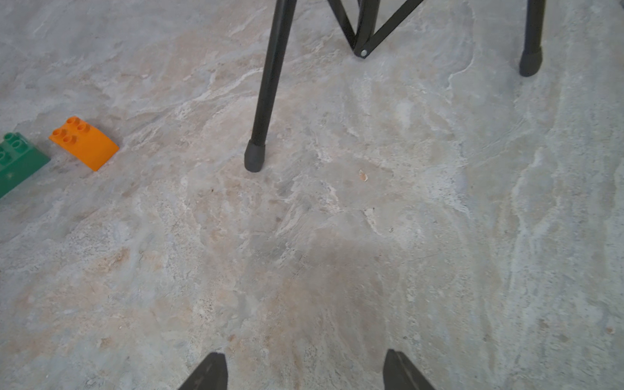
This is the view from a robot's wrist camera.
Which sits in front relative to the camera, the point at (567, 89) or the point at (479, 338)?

The point at (479, 338), by the look of it.

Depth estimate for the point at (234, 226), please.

8.7 inches or so.

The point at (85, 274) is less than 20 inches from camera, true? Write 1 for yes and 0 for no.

1

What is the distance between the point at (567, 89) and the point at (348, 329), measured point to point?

12.9 inches or so.

